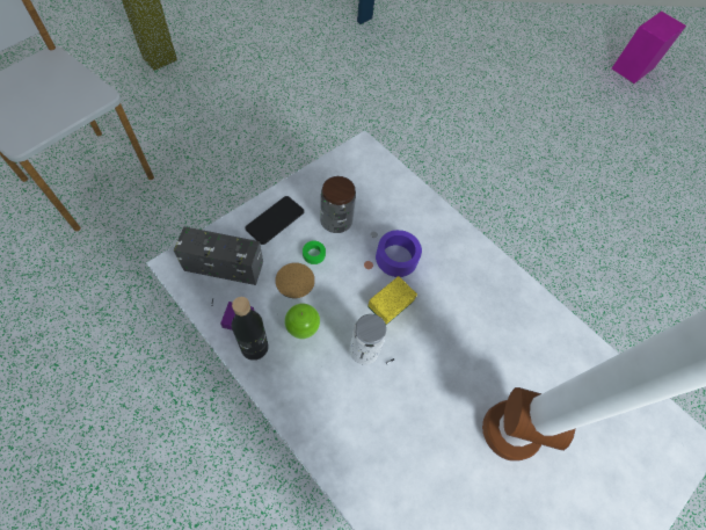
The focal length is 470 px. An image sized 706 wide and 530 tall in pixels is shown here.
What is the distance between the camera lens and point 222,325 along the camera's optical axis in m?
1.024

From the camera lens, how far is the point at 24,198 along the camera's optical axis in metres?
2.022

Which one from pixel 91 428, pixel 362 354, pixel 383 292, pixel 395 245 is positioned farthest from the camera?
pixel 91 428

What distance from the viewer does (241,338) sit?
2.922 feet

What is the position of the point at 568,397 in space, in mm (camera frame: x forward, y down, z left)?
(691, 197, -321)

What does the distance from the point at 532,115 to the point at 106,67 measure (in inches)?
89.55

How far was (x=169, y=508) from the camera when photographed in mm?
1501

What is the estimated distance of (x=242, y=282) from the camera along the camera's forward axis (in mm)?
1095

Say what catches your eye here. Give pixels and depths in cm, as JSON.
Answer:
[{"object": "jar", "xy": [337, 204], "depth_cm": 107.8}, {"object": "bottle", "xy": [248, 329], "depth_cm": 87.6}, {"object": "coaster", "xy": [295, 280], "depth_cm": 110.8}, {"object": "sponge", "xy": [392, 299], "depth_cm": 106.6}]

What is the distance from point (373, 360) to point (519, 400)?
31.1 cm

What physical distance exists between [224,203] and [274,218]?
3.272ft

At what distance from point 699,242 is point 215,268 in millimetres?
2261

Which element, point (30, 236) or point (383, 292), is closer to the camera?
point (383, 292)

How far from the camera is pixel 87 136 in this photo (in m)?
2.216

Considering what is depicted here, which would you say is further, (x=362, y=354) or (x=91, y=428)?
(x=91, y=428)

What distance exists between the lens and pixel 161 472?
1550mm

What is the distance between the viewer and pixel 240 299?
827mm

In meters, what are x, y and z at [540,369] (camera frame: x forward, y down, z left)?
(1.052, 0.237, -0.426)
